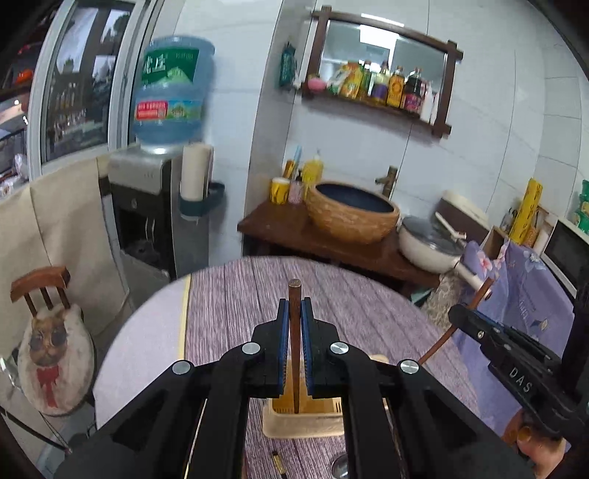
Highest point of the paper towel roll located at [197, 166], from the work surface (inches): 10.9
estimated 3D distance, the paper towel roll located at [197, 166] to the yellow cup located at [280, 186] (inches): 18.9
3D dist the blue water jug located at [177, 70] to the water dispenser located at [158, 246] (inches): 23.5
